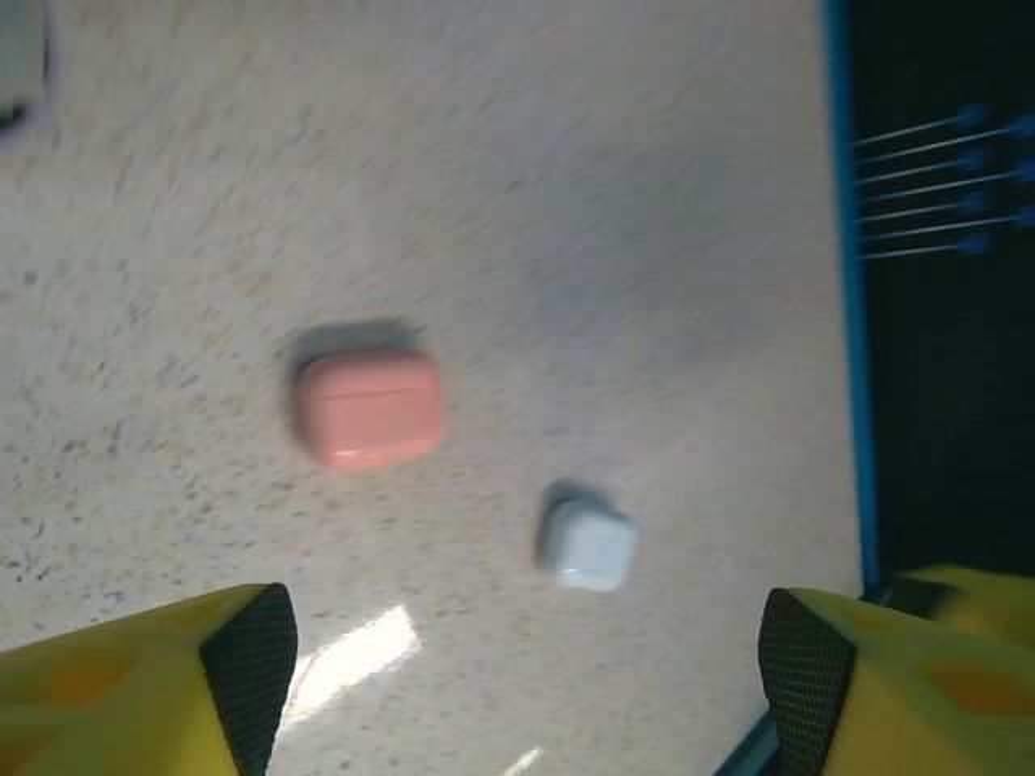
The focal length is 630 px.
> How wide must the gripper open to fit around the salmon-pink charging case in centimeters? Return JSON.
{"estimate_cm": 5.7}
